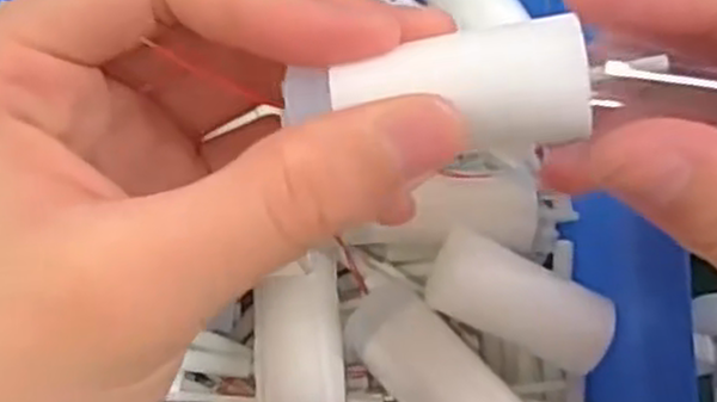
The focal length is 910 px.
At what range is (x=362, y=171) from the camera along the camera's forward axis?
5.41 inches

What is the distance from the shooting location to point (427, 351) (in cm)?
20.9

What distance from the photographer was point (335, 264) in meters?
0.225

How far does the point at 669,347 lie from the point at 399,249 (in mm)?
67

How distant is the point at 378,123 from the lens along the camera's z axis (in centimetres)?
13.7

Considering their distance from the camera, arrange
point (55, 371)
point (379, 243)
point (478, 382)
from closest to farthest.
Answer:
point (55, 371), point (478, 382), point (379, 243)

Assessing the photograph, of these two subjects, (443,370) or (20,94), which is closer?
(20,94)

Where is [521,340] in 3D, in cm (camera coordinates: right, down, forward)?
(3.7, 3.2, 21.6)

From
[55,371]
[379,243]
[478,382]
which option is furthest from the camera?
[379,243]

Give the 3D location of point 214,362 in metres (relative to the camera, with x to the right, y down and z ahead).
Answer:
(-0.036, 0.040, 0.228)

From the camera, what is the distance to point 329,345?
0.211 metres

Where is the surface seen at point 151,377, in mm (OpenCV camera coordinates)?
(-32, 27, 140)

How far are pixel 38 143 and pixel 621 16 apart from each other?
97 mm

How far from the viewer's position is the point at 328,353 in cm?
20.9

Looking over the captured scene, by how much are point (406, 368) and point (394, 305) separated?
0.049ft

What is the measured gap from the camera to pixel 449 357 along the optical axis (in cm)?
20.9

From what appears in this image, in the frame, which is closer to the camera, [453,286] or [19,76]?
[19,76]

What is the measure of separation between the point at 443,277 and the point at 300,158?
9.4cm

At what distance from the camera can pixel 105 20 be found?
0.478 ft

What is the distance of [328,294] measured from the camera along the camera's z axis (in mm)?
219

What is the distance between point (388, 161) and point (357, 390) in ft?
0.321

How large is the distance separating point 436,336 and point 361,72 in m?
0.085

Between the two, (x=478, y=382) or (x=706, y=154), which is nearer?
(x=706, y=154)
